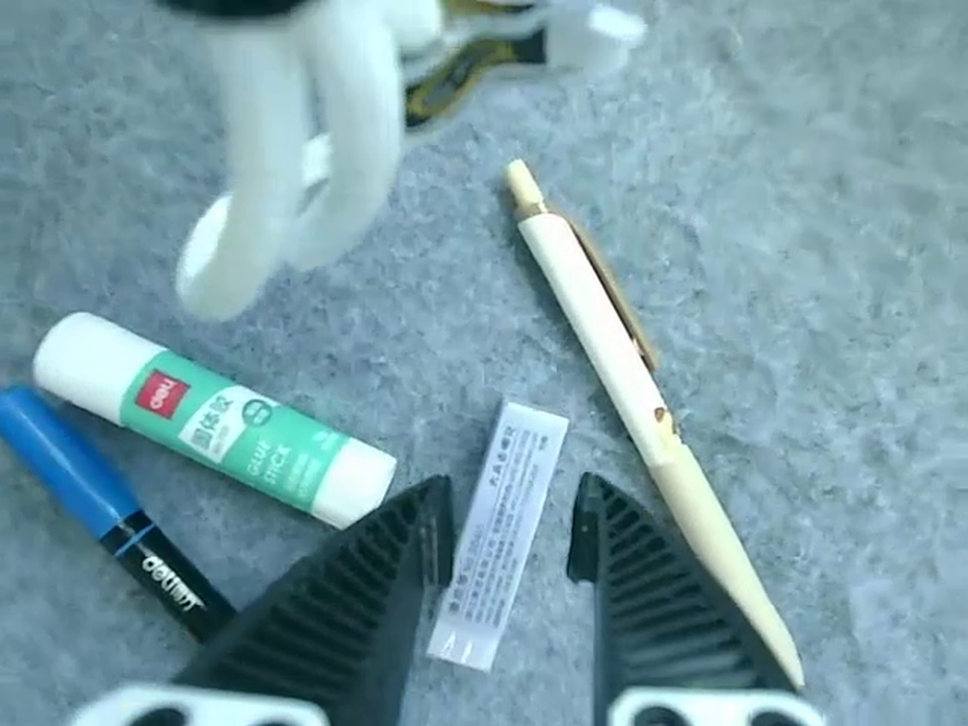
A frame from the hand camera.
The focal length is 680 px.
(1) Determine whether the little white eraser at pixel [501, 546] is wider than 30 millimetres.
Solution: no
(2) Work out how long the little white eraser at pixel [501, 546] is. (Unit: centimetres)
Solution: about 5.9 centimetres
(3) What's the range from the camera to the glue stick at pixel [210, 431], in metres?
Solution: about 0.150 metres
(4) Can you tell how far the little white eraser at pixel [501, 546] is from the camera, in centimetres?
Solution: about 15.4 centimetres
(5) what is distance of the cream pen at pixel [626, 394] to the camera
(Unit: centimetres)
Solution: about 15.8 centimetres
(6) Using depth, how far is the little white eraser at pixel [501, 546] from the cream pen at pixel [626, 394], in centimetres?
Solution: about 4.5 centimetres
